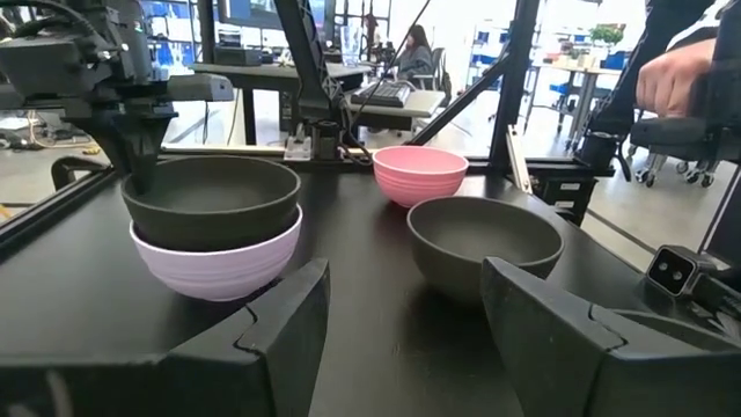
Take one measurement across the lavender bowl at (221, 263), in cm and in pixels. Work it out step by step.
Real size ≈ 12.1 cm
Opposite edges: (146, 265), (294, 249)
Size in the image = √((294 - 146)² + (265 - 249)²) = 149 px
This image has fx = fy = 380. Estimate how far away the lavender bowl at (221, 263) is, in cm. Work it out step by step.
Depth = focal length · real size / size in the image = 380 · 12.1 / 149 = 30.9 cm
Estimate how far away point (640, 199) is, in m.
3.246
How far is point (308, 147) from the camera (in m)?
0.786
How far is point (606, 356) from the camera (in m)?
0.058
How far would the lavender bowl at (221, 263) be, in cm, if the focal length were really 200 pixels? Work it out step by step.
Depth = focal length · real size / size in the image = 200 · 12.1 / 149 = 16.2 cm
